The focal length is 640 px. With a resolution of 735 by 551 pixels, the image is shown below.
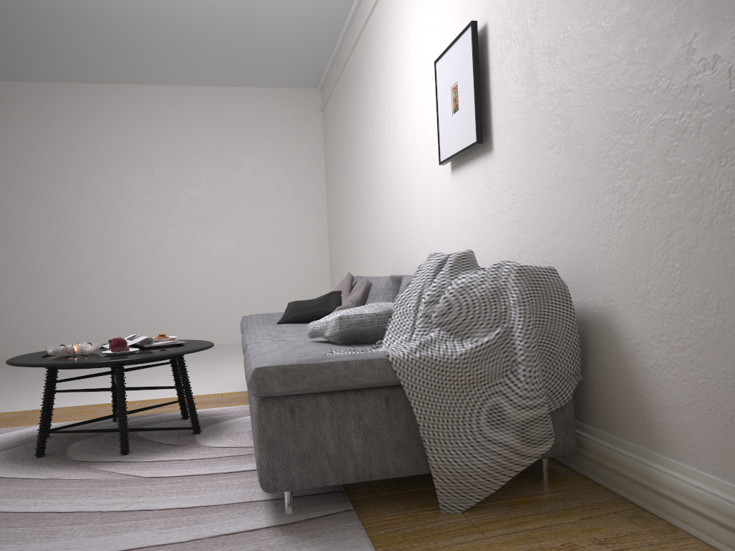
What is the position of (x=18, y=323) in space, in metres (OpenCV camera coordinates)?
(-4.33, 0.55, 7.36)

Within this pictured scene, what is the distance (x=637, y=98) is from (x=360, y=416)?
128 centimetres

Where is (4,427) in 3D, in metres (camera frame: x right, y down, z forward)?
(-2.14, 0.84, 3.51)

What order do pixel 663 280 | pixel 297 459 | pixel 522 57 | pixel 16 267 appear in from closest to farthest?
pixel 663 280
pixel 297 459
pixel 522 57
pixel 16 267

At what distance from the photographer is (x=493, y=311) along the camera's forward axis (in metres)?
2.13

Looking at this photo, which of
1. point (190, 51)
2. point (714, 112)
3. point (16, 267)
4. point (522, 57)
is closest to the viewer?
point (714, 112)

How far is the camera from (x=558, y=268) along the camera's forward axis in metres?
2.42

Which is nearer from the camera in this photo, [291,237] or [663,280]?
[663,280]

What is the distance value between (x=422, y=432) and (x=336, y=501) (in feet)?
1.33

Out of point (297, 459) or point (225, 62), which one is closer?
point (297, 459)

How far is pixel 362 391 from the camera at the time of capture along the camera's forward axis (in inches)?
79.1

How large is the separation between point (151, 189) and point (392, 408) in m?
6.58

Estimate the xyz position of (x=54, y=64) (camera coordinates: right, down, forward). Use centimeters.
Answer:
(-367, -229, 689)

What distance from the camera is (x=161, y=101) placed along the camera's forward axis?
776 cm

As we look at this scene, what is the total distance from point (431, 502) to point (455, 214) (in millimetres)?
1802

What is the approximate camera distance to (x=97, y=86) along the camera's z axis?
299 inches

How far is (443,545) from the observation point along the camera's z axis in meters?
1.75

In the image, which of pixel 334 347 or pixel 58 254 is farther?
pixel 58 254

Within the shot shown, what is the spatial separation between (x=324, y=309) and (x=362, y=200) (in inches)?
79.4

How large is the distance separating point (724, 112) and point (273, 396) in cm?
146

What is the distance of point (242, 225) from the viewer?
26.2 ft

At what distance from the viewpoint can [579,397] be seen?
90.9 inches

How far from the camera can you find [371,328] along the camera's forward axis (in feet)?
9.06
